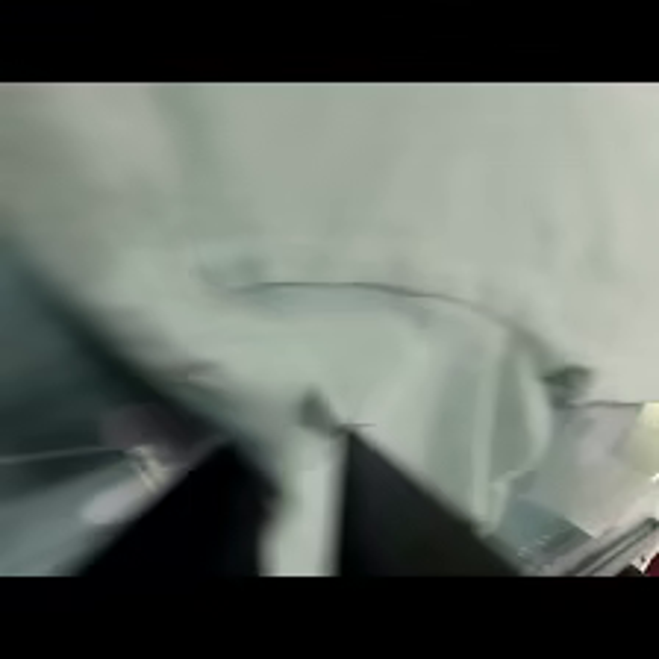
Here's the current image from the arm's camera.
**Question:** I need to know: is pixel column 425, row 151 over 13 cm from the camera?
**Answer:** yes

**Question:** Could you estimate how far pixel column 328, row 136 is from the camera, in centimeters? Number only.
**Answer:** 15.6

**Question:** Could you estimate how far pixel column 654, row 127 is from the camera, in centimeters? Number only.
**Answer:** 27.2

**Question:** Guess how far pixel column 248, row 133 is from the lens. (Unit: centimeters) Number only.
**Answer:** 14.0

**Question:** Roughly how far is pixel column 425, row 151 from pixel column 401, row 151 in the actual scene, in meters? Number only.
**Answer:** 0.010

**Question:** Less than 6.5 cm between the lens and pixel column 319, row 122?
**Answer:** no

